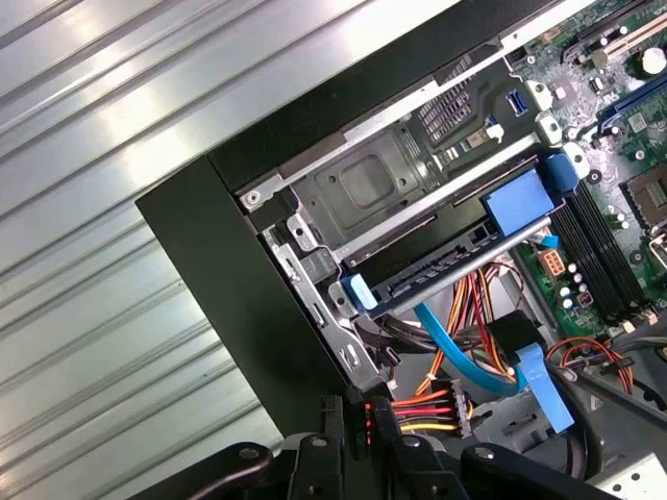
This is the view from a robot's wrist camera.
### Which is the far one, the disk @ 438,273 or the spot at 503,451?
the disk @ 438,273

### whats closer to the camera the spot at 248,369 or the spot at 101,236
the spot at 248,369

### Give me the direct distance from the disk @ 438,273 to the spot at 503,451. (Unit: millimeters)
104 millimetres

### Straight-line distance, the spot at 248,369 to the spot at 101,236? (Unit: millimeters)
241 millimetres

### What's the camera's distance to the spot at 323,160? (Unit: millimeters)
176 millimetres

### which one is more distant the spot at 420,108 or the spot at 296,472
the spot at 420,108

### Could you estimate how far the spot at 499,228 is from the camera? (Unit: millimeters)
190 millimetres

